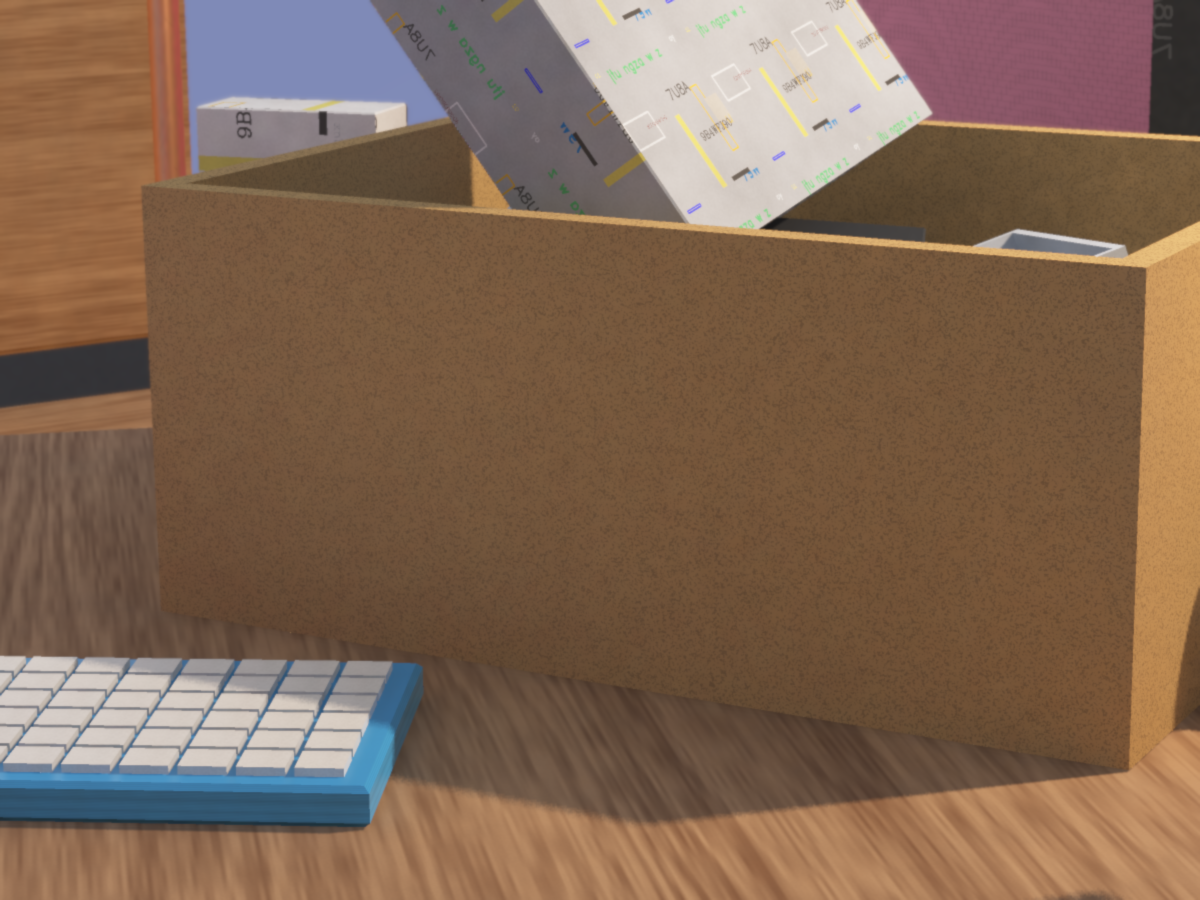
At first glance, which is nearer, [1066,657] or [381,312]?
[1066,657]

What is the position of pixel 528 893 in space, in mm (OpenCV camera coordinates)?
(-21, 133, 890)

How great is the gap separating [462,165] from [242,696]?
1.213 feet

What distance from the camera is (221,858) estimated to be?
3.019 ft

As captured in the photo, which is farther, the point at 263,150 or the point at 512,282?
the point at 263,150

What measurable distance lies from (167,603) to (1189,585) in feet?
1.324

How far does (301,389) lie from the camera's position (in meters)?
1.119

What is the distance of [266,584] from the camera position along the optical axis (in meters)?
1.147

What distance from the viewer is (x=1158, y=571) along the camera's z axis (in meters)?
0.993

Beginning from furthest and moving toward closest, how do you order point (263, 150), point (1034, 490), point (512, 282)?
point (263, 150) > point (512, 282) > point (1034, 490)

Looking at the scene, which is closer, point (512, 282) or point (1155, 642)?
point (1155, 642)

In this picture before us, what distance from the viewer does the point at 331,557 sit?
112.9 centimetres

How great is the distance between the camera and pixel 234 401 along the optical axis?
113.6 centimetres

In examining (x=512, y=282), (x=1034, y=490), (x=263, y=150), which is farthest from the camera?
(x=263, y=150)

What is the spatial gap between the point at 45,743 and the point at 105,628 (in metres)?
0.183

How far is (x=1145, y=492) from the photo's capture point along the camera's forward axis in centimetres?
97.1

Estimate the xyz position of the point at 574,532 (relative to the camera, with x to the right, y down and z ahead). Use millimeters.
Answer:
(-9, 30, 1074)

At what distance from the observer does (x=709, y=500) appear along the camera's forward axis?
3.423 ft

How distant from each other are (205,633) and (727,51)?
302 millimetres

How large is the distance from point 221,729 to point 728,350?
0.711 feet

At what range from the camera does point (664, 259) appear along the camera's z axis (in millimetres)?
1031

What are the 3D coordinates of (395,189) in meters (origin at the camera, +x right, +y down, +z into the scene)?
(-0.088, -0.112, 1.271)

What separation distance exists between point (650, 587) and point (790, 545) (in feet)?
0.196
